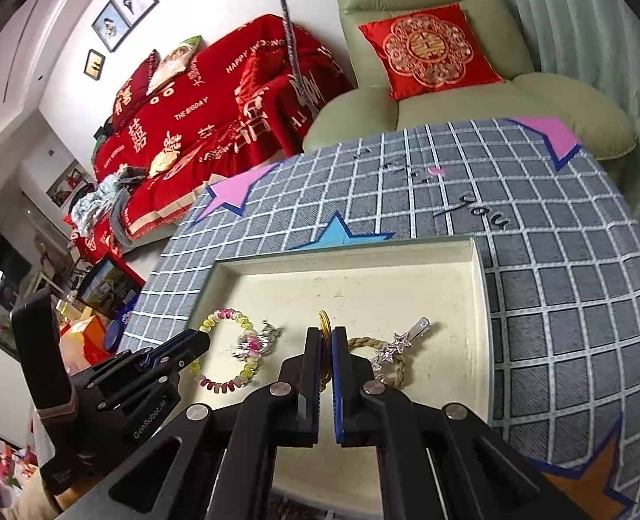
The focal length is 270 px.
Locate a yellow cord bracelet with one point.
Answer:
(324,319)

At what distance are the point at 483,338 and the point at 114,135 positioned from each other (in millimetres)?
2677

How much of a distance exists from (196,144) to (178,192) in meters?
0.48

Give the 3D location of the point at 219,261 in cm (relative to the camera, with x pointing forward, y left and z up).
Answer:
(31.6, 12.4, -0.1)

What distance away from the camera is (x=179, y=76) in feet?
4.05

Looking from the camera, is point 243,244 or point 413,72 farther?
point 413,72

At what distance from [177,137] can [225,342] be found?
1.77 meters

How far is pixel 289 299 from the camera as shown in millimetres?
273

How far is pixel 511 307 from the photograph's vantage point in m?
0.17

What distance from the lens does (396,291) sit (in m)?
0.23

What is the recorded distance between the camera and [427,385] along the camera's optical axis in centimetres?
17.0

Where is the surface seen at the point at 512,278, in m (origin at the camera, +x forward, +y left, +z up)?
(0.188, -0.166, -0.014)

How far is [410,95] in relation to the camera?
737 mm

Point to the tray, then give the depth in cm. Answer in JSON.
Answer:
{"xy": [330, 258], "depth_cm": 25.9}

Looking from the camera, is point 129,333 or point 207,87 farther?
point 207,87

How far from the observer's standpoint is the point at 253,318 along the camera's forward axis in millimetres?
277

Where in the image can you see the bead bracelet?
(243, 376)

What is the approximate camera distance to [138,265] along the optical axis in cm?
166.1

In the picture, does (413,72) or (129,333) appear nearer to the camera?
(129,333)

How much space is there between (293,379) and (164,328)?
34.2cm
